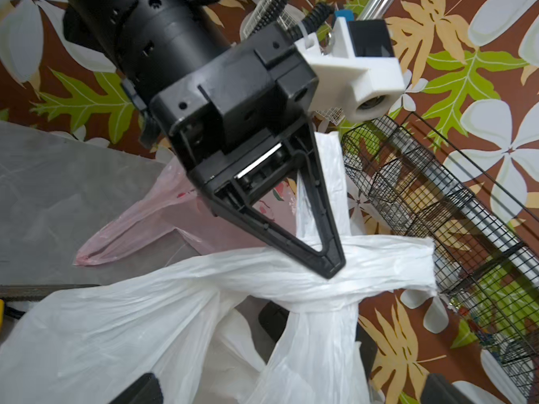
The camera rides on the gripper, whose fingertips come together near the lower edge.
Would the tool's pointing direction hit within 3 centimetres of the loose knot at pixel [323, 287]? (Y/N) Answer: Y
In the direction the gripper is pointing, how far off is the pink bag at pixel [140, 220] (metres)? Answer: 0.348 metres along the approach axis.
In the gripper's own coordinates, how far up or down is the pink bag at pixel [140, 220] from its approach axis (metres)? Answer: It's 0.092 metres down in the gripper's frame.
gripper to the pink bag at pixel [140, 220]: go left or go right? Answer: The answer is left.
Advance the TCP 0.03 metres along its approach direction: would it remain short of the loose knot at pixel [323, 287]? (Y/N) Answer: Y
